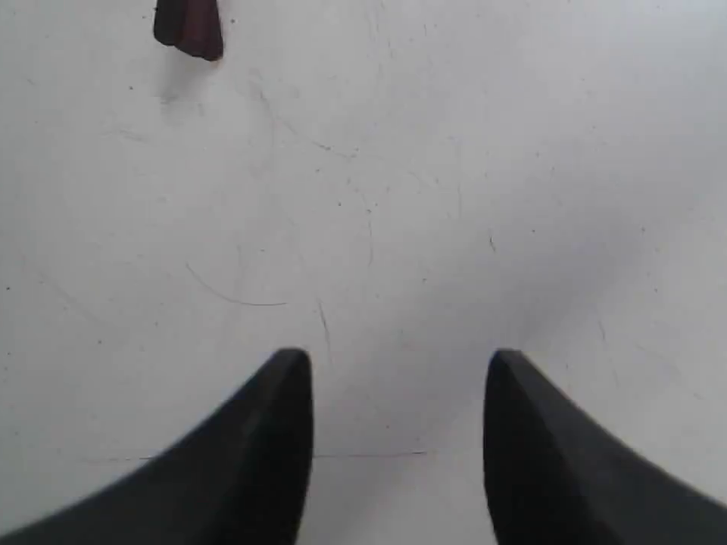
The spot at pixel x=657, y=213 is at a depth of 23 cm.
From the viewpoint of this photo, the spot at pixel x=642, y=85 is 24 cm away.
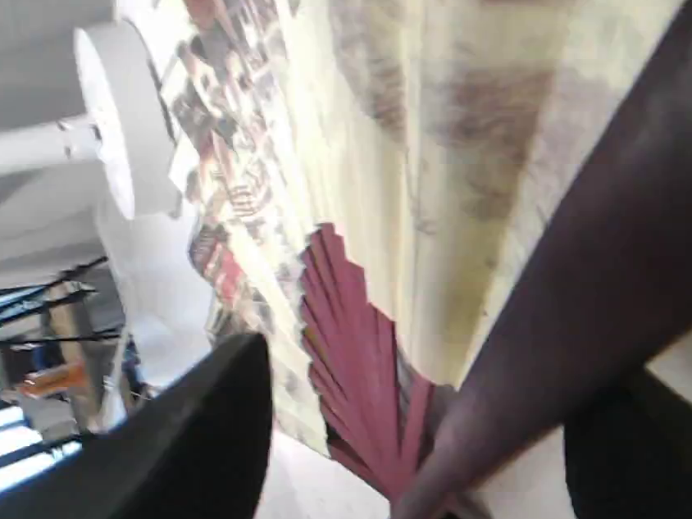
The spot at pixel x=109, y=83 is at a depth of 47 cm.
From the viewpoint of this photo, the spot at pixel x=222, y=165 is 39 cm away.
